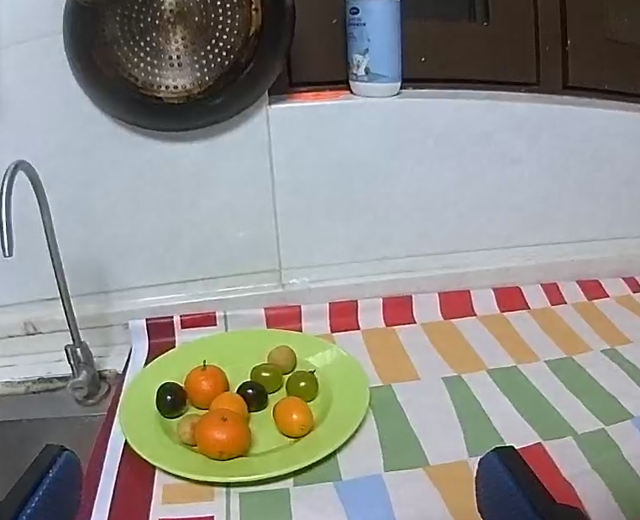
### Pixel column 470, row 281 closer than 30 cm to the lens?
Nope.

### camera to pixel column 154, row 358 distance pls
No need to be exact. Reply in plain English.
About 53 cm from the camera.

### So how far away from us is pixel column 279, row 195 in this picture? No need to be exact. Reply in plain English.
About 56 cm.

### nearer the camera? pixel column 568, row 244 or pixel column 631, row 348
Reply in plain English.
Pixel column 631, row 348 is closer to the camera.

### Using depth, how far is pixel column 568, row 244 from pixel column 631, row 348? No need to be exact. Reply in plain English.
That's roughly 19 cm.

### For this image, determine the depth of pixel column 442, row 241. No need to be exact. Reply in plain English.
Its depth is about 61 cm.

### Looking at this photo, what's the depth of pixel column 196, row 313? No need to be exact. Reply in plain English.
I'd estimate 57 cm.

